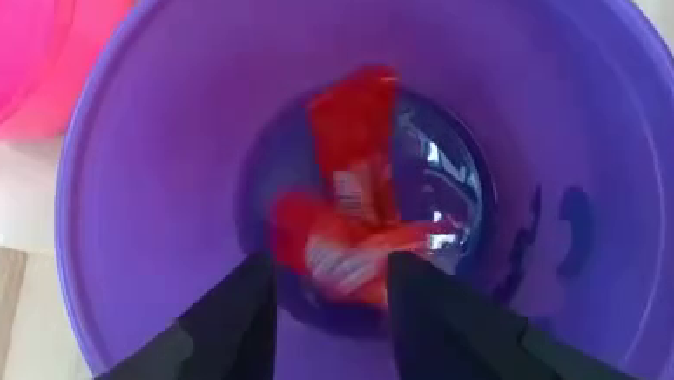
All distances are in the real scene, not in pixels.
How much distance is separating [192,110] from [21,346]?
161mm

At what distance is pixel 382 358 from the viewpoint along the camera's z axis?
0.206m

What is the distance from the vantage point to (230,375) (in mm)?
61

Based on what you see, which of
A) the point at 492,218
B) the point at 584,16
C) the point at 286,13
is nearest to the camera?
the point at 584,16

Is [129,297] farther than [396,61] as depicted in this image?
No

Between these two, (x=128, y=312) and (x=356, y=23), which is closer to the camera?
(x=128, y=312)

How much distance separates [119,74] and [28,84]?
0.172ft

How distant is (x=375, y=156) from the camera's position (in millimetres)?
218

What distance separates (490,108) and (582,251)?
0.198 feet

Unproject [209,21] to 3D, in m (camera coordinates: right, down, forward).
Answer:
(-0.034, -0.045, 0.146)

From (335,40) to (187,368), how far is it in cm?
14.7

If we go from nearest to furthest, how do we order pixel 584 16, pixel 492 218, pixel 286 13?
pixel 584 16, pixel 286 13, pixel 492 218

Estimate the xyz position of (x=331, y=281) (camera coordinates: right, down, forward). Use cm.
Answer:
(-0.2, 3.3, 20.8)

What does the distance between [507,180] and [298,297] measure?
9.4cm

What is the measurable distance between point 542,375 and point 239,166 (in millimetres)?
187

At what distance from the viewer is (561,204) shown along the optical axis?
0.185m

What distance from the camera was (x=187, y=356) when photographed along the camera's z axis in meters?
0.064

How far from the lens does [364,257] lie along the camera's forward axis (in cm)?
20.7

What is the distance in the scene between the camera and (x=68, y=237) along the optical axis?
13.0 centimetres

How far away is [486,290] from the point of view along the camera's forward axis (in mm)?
219

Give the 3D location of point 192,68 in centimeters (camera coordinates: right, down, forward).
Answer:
(-4.1, -3.4, 15.6)

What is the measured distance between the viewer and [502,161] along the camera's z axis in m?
0.219
